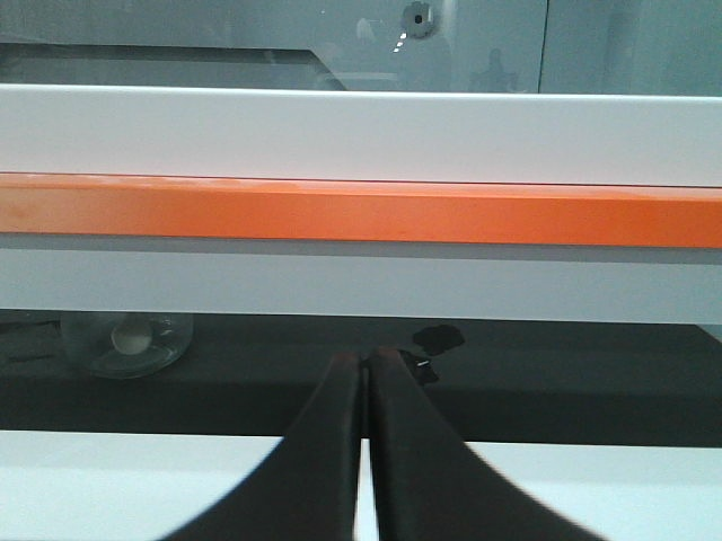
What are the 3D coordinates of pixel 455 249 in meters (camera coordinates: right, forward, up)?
(0.039, 0.230, 0.001)

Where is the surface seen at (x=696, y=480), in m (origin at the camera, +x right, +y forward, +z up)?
(0.157, 0.262, -0.107)

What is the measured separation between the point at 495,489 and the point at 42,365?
1.324 ft

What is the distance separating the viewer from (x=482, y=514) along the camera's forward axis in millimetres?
63

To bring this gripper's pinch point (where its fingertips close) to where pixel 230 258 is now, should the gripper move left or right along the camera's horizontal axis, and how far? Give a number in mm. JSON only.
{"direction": "left", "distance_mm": 55}

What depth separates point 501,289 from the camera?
237mm

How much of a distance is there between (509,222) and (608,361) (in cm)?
26.2

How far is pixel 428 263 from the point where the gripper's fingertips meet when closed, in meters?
0.119

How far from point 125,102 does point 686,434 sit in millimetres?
360

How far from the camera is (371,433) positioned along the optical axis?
110mm

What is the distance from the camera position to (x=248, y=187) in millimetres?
224

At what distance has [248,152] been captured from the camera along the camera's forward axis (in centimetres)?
23.9

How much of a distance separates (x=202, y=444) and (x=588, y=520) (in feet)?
0.586

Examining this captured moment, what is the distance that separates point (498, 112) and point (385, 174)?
0.171 feet

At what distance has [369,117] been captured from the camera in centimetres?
22.9

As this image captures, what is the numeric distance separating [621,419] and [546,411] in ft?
0.151

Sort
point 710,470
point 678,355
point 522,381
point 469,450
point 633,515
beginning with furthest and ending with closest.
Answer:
point 678,355 > point 522,381 > point 710,470 > point 633,515 > point 469,450

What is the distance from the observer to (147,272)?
9.50 inches

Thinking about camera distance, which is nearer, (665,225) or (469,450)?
(469,450)

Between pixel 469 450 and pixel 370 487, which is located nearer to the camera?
pixel 469 450

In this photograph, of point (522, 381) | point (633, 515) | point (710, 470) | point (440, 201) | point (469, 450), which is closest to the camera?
point (469, 450)

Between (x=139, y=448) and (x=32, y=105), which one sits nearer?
(x=32, y=105)

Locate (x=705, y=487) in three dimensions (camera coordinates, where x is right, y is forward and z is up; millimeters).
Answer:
(159, 258, -109)

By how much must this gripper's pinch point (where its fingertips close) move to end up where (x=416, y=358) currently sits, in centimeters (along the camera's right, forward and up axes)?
(4.3, 29.8, -5.1)

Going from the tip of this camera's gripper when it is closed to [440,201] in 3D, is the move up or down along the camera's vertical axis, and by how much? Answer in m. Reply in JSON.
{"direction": "up", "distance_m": 0.050}

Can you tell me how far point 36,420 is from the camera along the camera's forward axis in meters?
0.329

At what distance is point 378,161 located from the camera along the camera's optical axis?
0.776 feet
